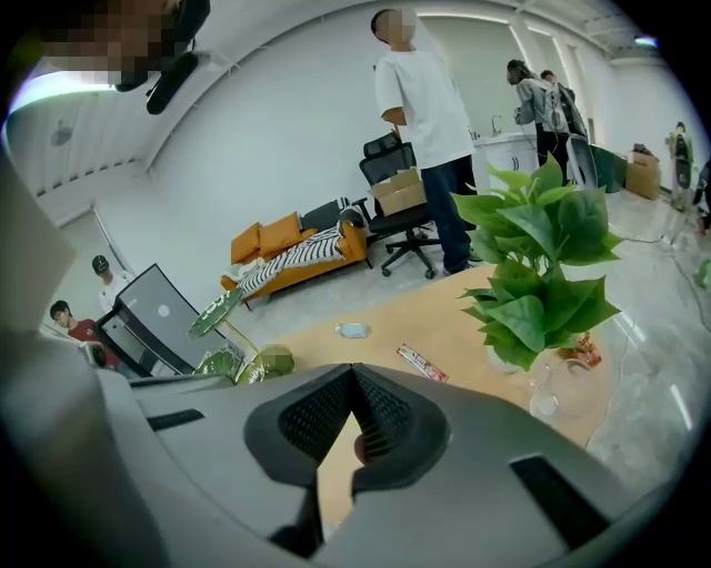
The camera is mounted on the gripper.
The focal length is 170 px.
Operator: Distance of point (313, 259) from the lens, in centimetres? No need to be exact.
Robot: Roughly 145 cm.
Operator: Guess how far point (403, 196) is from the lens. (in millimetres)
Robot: Roughly 1108 mm.
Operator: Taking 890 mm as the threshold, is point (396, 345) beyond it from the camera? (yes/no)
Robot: No.
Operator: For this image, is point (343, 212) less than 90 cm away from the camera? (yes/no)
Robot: No.
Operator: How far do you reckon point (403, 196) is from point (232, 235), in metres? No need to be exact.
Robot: Roughly 2.24 m.
